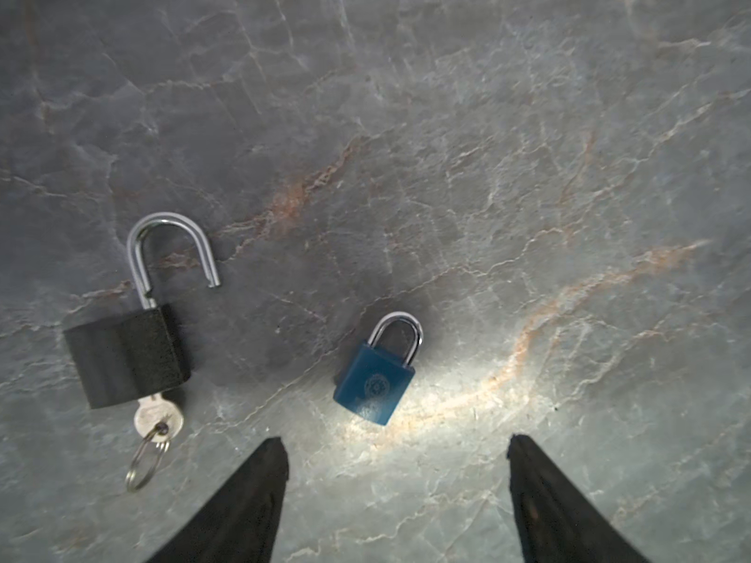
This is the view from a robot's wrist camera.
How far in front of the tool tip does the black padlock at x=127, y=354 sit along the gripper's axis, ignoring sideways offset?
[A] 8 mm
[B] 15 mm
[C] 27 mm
[C] 27 mm
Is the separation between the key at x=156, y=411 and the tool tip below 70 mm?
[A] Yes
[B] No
[B] No
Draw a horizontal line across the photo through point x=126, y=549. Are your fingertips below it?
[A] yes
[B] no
[B] no
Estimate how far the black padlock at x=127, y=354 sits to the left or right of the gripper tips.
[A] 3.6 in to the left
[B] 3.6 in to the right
[A] 3.6 in to the left
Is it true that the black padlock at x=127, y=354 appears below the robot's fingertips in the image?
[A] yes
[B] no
[B] no
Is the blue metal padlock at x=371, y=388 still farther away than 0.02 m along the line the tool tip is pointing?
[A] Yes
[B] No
[A] Yes
